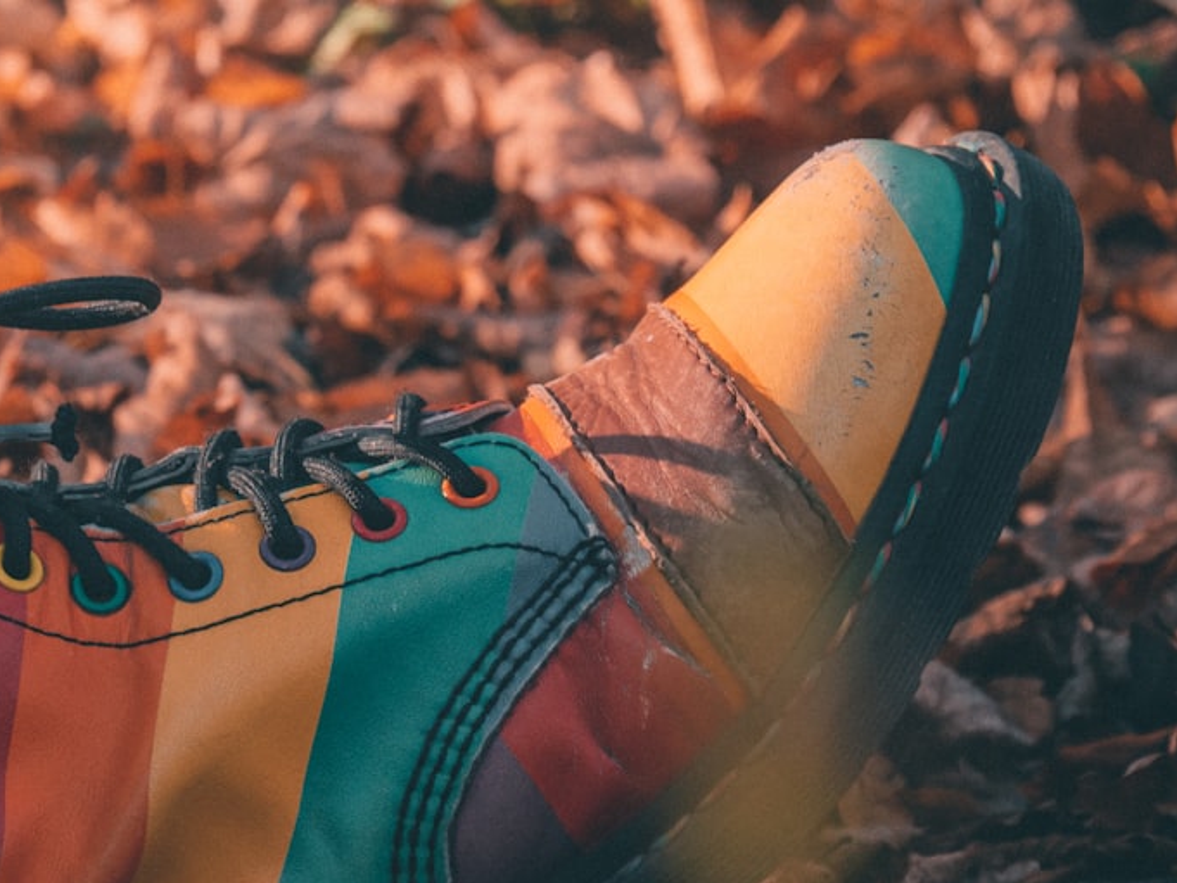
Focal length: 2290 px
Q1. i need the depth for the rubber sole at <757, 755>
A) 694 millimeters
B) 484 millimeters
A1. B)

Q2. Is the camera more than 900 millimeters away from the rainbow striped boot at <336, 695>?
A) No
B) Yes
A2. A)

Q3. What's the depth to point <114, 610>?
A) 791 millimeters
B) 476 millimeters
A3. B)

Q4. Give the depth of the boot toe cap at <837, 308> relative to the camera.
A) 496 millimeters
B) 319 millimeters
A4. A)

